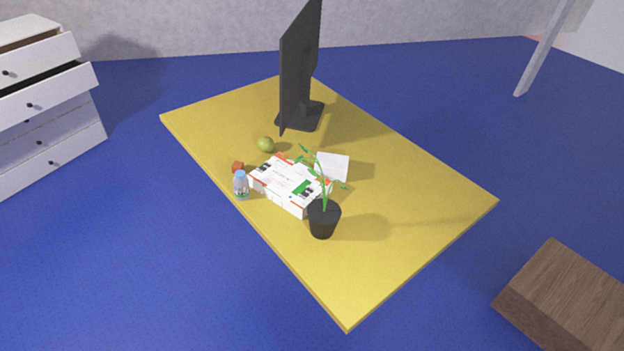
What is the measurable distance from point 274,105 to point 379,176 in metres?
0.565

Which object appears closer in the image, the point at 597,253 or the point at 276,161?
the point at 276,161

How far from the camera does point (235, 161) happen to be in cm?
122.2

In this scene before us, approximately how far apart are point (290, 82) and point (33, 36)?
1.915 m

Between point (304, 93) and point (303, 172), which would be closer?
point (303, 172)

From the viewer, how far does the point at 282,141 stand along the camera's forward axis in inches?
53.78

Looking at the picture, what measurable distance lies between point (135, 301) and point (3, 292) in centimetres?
64.4

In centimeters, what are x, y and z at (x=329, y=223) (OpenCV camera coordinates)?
(4.8, 13.1, 98.3)

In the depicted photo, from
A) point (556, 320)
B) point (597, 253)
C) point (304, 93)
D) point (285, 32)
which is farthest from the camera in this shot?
point (597, 253)

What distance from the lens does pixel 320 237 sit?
1.041 m

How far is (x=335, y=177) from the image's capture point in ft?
4.000

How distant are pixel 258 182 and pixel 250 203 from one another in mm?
69

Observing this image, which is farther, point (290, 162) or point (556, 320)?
point (556, 320)

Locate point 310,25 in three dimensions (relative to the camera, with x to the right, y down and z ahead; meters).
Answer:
(-0.006, -0.546, 1.324)

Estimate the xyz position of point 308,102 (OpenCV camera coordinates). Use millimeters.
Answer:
(-15, -291, 1454)

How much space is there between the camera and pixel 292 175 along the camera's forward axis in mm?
1170

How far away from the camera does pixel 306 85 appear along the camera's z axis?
1371 mm

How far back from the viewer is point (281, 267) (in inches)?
77.97

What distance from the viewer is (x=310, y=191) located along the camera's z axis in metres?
1.121

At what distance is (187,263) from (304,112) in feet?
3.592

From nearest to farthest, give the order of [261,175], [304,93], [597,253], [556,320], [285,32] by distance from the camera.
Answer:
[285,32], [261,175], [304,93], [556,320], [597,253]

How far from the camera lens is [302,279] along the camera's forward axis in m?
0.965

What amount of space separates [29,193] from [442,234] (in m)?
2.433
